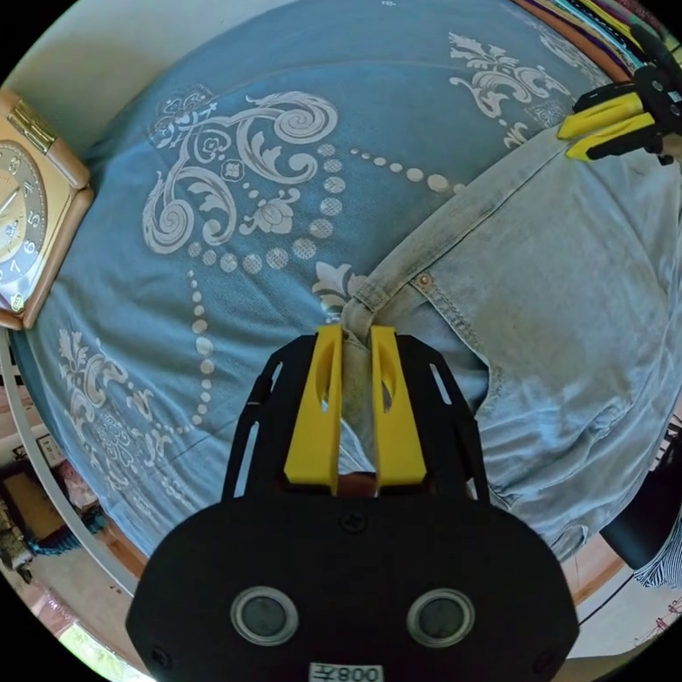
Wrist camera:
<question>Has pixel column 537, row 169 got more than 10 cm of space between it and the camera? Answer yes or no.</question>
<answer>Yes</answer>
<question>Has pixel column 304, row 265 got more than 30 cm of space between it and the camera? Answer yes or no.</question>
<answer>No</answer>
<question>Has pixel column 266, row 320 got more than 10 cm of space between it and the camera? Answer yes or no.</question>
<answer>Yes</answer>
